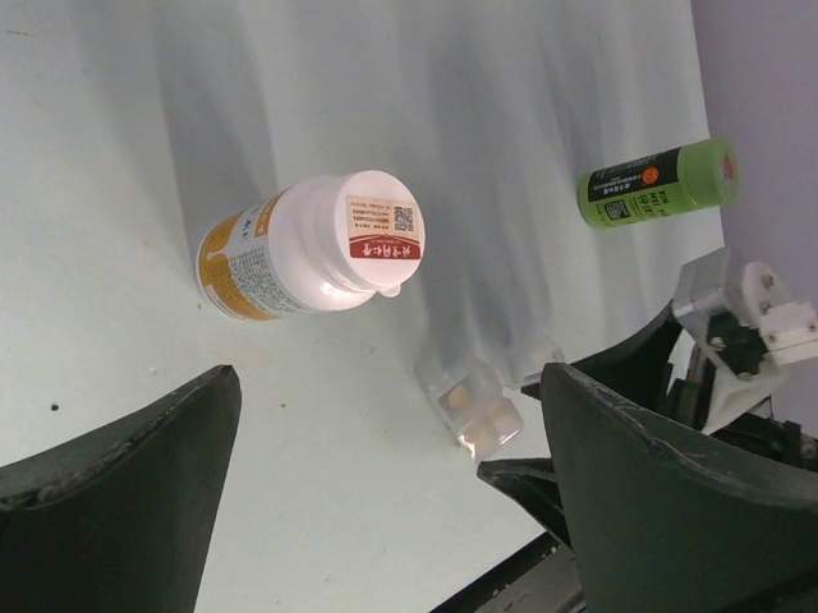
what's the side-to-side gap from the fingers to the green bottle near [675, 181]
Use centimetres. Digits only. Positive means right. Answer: +20.7
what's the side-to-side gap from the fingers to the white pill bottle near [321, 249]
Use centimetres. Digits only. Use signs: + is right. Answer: -2.2
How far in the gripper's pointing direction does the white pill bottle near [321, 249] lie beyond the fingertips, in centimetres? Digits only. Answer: 4.6
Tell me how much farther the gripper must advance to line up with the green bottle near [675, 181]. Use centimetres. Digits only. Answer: 24.6
